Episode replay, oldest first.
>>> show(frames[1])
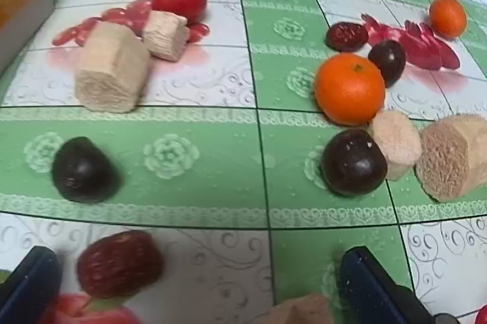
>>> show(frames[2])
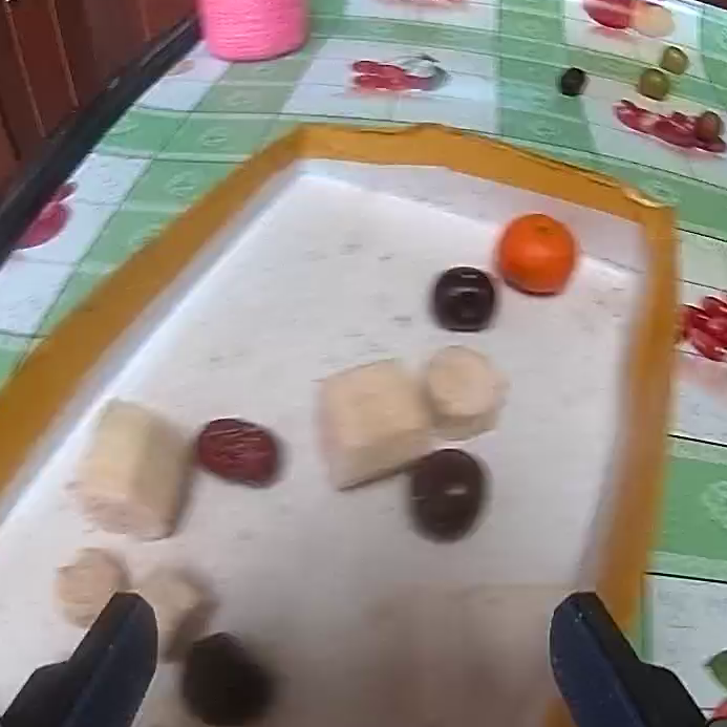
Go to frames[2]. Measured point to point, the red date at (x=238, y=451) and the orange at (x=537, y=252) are fourteen centimetres apart.
